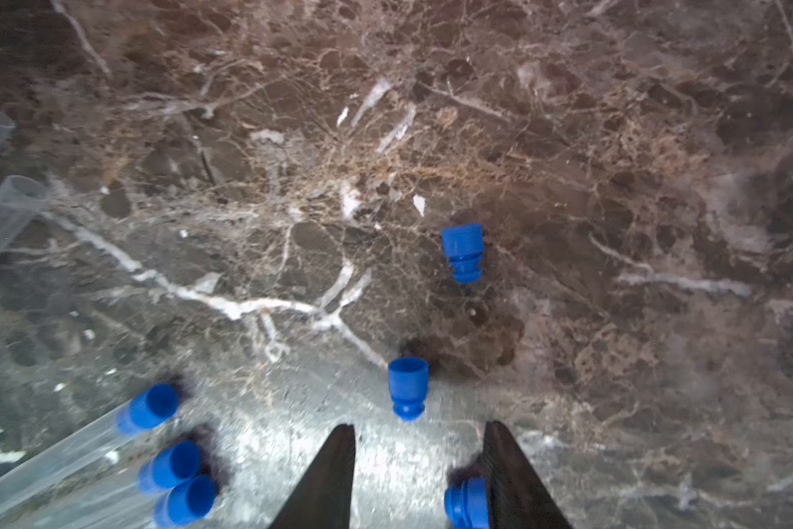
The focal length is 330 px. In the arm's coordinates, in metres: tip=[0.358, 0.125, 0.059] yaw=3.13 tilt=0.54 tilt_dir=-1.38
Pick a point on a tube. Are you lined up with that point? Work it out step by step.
Tube: at (101, 436)
Going straight down, the gripper lands at: (425, 399)
Offset right in the picture ≈ -0.150 m
Offset up in the picture ≈ -0.027 m
Picture right, in the arm's axes = (cos(yaw), sin(yaw)) = (cos(3.13), sin(3.13)) = (-1.000, 0.012)
Picture up, in the arm's axes = (-sin(yaw), cos(yaw)) = (-0.012, -1.000)
Move = offset right * picture right + offset up * picture up = -0.150 * (-1.000, 0.012) + (-0.027) * (-0.012, -1.000) = (0.150, 0.025) m
Target = tip + move = (0.358, 0.125) + (0.150, 0.025) = (0.508, 0.150) m
Length of the move = sqrt(0.150^2 + 0.025^2) = 0.152 m
Lined up (within 0.02 m)? 0.152 >= 0.02, so no
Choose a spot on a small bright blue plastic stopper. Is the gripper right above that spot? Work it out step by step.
Small bright blue plastic stopper: at (154, 405)
Going straight down, the gripper lands at: (425, 399)
Offset right in the picture ≈ -0.117 m
Offset up in the picture ≈ -0.009 m
Picture right, in the arm's axes = (cos(yaw), sin(yaw)) = (cos(3.13), sin(3.13)) = (-1.000, 0.012)
Picture up, in the arm's axes = (-sin(yaw), cos(yaw)) = (-0.012, -1.000)
Move = offset right * picture right + offset up * picture up = -0.117 * (-1.000, 0.012) + (-0.009) * (-0.012, -1.000) = (0.117, 0.008) m
Target = tip + move = (0.358, 0.125) + (0.117, 0.008) = (0.475, 0.133) m
Length of the move = sqrt(0.117^2 + 0.008^2) = 0.117 m
Lined up (within 0.02 m)? 0.117 >= 0.02, so no
